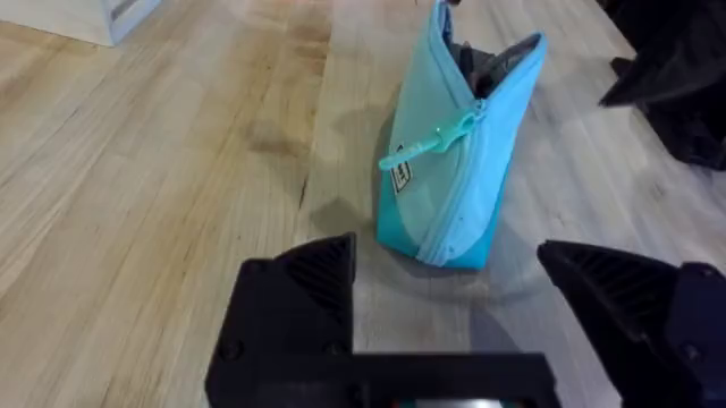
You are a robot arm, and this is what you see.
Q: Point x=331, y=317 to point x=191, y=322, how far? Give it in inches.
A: Straight line: 5.6 in.
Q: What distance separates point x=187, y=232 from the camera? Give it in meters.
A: I'd say 0.255 m.
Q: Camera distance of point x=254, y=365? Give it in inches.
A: 3.8 in from the camera.
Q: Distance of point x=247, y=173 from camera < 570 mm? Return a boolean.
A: True
